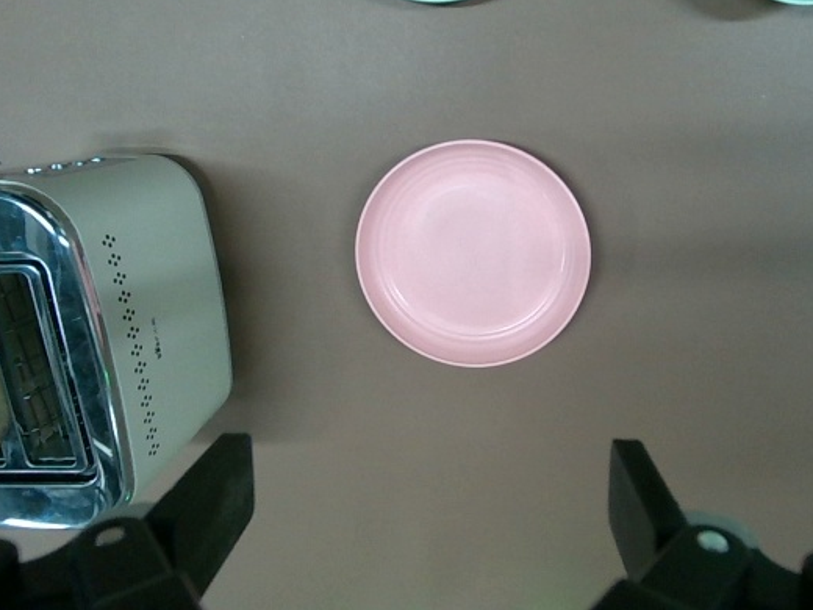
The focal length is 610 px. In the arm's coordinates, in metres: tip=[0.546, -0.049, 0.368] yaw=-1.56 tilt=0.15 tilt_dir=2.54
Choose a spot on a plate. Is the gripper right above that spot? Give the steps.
Plate: pixel (474, 243)
Where the gripper would land: (495, 224)
Error right in the picture ≈ -0.019 m
Error up in the picture ≈ -0.017 m
Picture right, in the arm's axes = (cos(yaw), sin(yaw)) = (cos(-1.56), sin(-1.56)) = (0.011, -1.000)
Picture up, in the arm's axes = (-sin(yaw), cos(yaw)) = (1.000, 0.011)
Move = error right * picture right + error up * picture up = -0.019 * (0.011, -1.000) + (-0.017) * (1.000, 0.011) = (-0.017, 0.019) m
Target = tip + move = (0.546, -0.049) + (-0.017, 0.019) = (0.529, -0.030) m
Length of the move = sqrt((-0.017)^2 + 0.019^2) = 0.025 m
Lined up (within 0.02 m)? 0.025 >= 0.02, so no
